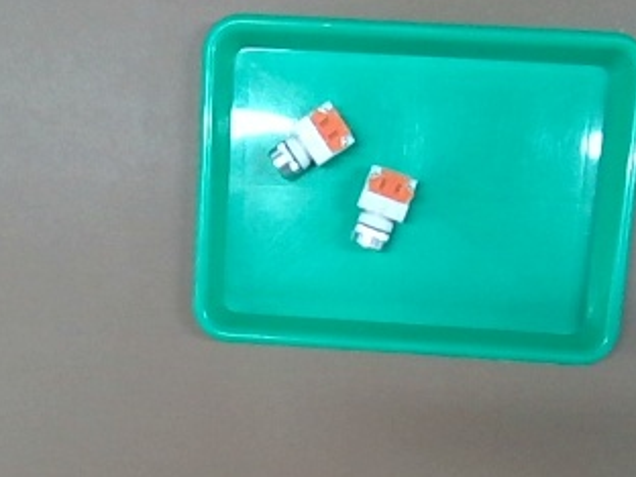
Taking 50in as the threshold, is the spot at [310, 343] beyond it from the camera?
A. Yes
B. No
B. No
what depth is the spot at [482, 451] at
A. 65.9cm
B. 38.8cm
A. 65.9cm
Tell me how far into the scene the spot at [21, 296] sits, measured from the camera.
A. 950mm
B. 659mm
B. 659mm
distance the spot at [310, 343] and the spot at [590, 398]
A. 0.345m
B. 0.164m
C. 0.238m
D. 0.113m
C. 0.238m
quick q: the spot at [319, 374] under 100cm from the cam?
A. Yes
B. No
A. Yes
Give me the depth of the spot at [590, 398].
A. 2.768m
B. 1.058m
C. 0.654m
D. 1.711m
C. 0.654m
